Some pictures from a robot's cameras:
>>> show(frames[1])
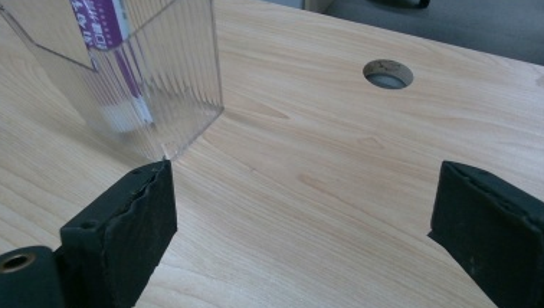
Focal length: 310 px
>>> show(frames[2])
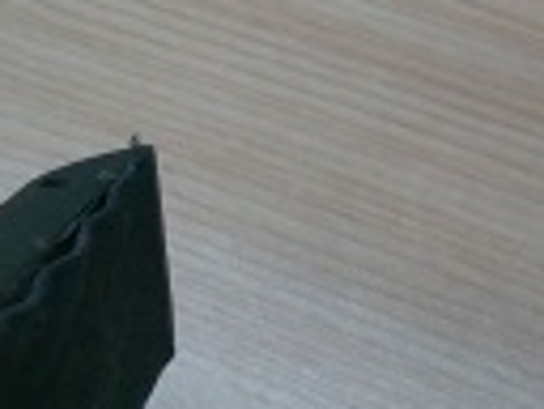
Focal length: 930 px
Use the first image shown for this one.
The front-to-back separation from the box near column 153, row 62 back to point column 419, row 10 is 53.1 inches.
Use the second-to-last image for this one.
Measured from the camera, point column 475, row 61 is 12.8 inches away.
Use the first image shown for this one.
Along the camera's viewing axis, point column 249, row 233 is 8.3 inches out.
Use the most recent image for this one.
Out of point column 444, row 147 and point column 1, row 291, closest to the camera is point column 1, row 291.
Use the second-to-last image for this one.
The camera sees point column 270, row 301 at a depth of 7.2 inches.
